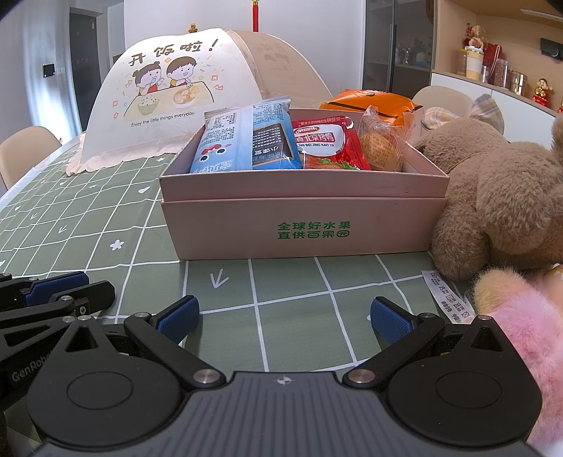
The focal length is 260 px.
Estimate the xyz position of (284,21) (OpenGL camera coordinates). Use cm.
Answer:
(0.0, 156.7, -143.2)

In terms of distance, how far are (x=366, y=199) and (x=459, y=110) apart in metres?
1.099

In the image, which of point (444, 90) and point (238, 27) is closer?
point (444, 90)

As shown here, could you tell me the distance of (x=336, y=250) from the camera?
0.613 feet

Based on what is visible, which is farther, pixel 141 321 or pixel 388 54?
pixel 388 54

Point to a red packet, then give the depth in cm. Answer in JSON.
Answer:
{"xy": [327, 144], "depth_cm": 21.4}

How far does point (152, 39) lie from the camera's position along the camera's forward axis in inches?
15.09

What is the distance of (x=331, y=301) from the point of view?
0.519 feet

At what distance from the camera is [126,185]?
0.945 feet

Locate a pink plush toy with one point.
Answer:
[528, 333]

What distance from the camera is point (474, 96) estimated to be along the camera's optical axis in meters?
0.778

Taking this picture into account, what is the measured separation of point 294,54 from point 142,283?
0.657 metres

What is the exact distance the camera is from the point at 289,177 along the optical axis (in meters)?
0.151

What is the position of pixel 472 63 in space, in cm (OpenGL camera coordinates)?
(87.4, 80.4, -77.4)

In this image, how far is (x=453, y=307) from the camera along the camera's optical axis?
13.6 cm

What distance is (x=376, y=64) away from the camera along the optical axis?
1.500 meters

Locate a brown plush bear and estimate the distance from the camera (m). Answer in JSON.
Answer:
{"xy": [499, 196], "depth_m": 0.108}

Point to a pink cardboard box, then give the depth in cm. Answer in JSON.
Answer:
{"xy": [302, 229], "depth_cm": 17.3}

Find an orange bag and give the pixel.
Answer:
(369, 102)

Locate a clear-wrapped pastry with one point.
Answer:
(381,144)

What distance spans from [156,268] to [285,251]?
0.321 feet

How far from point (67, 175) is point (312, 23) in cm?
194.5

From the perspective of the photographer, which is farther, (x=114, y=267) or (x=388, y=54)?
(x=388, y=54)
